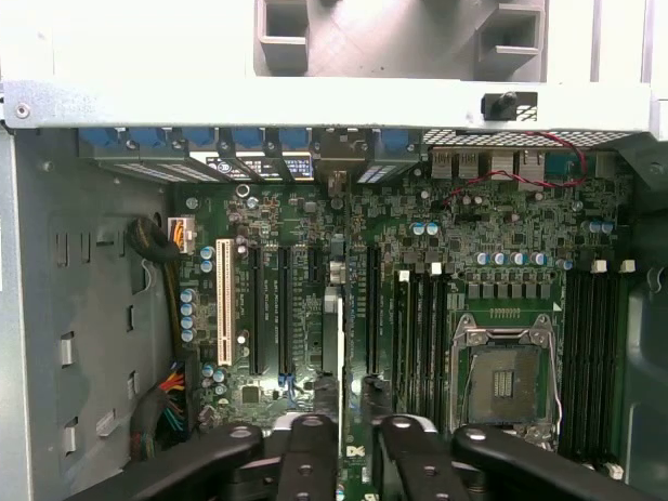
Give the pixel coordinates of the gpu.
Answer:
(332, 331)

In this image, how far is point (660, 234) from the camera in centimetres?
28.0

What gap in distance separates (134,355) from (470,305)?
0.730 feet

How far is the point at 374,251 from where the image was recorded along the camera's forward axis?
29.2 cm

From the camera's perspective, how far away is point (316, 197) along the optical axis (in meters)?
0.297

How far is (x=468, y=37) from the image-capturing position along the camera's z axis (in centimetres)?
31.2

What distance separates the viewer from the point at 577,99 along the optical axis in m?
0.149

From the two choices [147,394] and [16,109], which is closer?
[16,109]

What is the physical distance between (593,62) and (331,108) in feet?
0.907

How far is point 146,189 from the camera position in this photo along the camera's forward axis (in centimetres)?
26.0

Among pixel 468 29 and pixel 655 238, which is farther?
pixel 468 29

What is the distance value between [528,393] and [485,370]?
37mm

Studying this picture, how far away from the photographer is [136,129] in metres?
0.171

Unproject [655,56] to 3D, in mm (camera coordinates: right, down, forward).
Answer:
(240, -145, 320)

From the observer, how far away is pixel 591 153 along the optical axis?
0.908 feet

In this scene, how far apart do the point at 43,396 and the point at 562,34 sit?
15.32 inches

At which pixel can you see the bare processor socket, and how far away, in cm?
(506, 374), 30.7 cm

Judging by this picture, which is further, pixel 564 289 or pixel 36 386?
pixel 564 289

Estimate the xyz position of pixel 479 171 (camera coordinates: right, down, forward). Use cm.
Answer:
(9.7, -5.3, 28.7)
